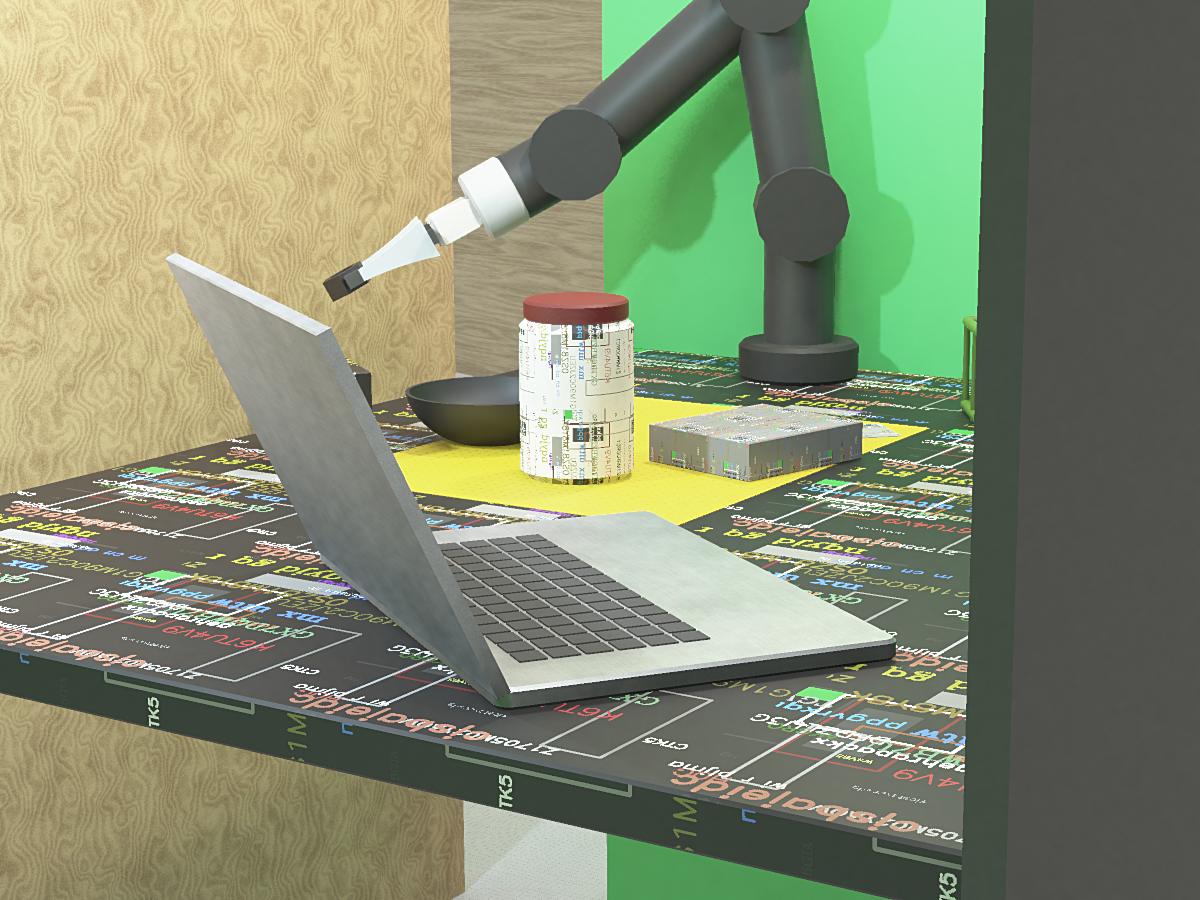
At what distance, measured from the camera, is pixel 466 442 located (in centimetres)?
181.6

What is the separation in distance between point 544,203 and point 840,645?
99.3cm

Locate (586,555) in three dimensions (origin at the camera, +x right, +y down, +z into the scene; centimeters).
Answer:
(-0.8, 6.6, 142.2)

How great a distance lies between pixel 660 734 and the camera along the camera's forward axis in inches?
43.96

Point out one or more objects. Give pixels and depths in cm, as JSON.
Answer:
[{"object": "bowl", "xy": [469, 417], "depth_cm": 178.4}, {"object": "nut", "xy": [340, 284], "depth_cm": 212.8}]

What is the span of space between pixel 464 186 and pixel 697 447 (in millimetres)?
516

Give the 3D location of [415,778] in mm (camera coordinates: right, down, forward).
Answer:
(-91, 163, 1123)

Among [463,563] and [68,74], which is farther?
[68,74]

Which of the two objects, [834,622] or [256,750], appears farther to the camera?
[834,622]

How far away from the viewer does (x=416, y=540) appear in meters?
1.122

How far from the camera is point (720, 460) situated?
1.703 meters

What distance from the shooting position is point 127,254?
2.037 m

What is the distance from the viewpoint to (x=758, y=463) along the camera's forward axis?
1688 millimetres

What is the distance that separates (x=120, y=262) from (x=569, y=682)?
100.2 cm

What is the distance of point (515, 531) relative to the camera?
1.487 metres

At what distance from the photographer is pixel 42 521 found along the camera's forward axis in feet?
5.167

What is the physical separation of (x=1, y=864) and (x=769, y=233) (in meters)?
0.885

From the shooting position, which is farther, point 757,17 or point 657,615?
point 757,17
